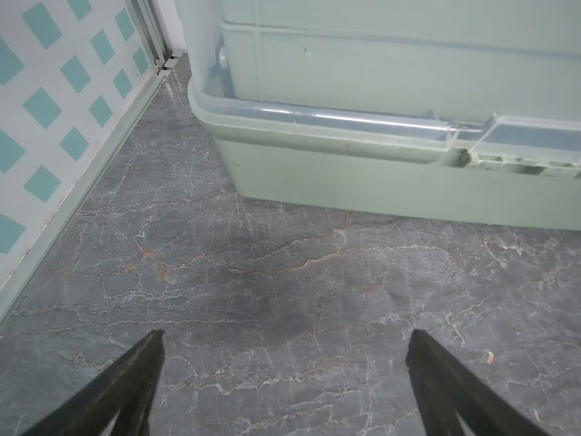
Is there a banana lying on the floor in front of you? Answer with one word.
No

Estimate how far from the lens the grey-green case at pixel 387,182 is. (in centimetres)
Roughly 19.3 cm

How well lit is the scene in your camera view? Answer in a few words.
Evenly and adequately lit

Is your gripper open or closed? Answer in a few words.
Open, with fingers apart

